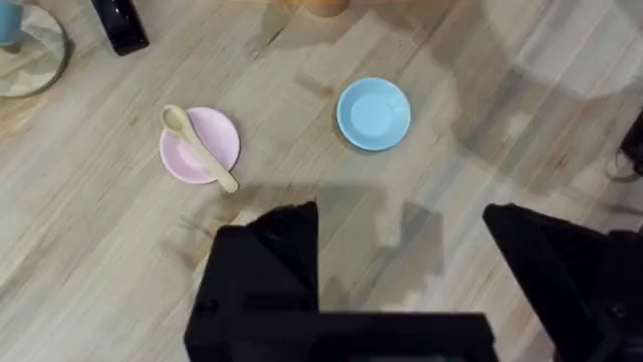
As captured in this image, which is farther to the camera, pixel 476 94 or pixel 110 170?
pixel 476 94

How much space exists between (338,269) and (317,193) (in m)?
0.082

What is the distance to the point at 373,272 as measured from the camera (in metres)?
0.381

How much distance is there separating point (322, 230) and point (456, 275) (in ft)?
0.492

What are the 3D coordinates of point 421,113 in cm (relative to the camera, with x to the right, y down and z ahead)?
(11.4, -7.9, 40.4)

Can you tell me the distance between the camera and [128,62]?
388mm

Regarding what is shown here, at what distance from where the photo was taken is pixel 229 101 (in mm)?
391

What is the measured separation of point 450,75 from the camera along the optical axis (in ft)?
1.349

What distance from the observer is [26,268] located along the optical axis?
0.359 metres

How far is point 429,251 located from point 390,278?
0.165ft

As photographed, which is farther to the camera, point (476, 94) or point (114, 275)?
point (476, 94)

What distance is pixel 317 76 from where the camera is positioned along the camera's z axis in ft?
1.314

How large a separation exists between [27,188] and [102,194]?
2.90 inches

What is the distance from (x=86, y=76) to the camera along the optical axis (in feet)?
1.258

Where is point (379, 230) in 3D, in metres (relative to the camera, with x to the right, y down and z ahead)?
(0.064, 0.049, 0.386)

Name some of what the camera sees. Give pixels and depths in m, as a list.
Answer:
- wooden spoon (199, 148): 0.370 m

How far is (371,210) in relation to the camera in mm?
388
